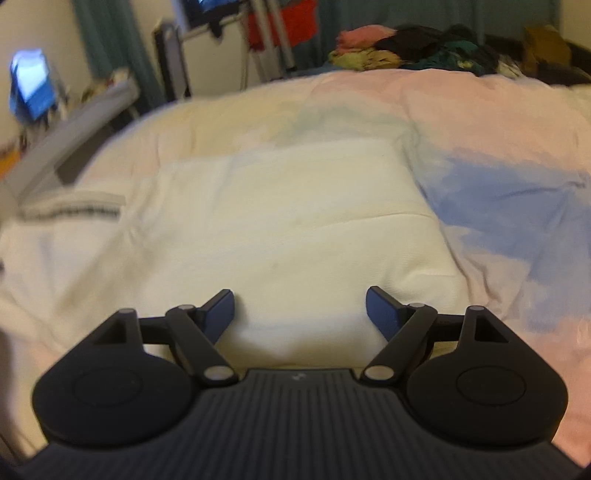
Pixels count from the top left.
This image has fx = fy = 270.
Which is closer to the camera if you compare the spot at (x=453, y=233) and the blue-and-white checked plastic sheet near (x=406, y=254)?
This photo doesn't show any blue-and-white checked plastic sheet.
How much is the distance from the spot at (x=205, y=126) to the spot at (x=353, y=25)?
Roughly 122.8 cm in a straight line.
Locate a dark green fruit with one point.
I don't see any dark green fruit in this image.
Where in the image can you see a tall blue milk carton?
There isn't a tall blue milk carton in this view.
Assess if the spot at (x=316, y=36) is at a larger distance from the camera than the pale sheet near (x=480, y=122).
yes
